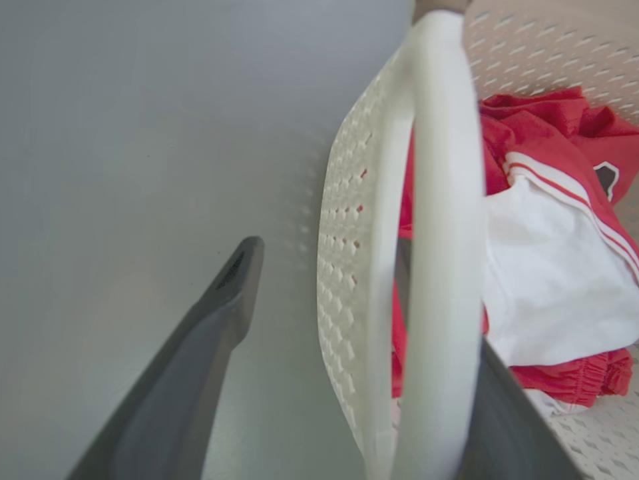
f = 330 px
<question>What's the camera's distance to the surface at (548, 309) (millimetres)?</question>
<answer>About 158 millimetres.</answer>
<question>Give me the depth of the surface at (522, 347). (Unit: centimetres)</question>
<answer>About 16.8 centimetres.</answer>
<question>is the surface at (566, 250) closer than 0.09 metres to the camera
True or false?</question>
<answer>False.</answer>
